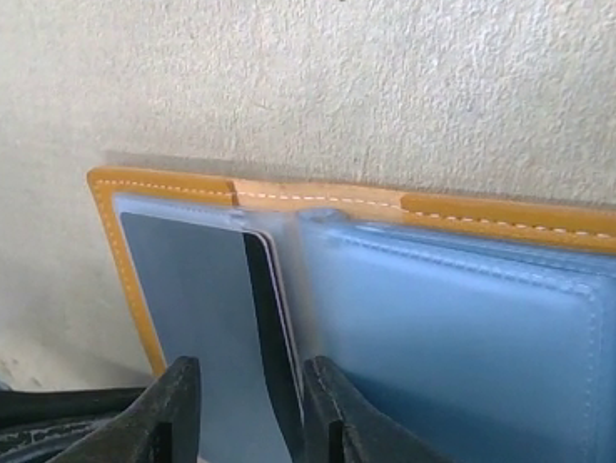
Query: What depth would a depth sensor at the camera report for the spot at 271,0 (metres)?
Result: About 0.128 m
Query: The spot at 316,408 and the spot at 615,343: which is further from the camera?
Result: The spot at 316,408
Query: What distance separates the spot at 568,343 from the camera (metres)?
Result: About 0.096 m
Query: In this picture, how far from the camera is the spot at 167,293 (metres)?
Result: About 0.167 m
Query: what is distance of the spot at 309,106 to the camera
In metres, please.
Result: About 0.131 m
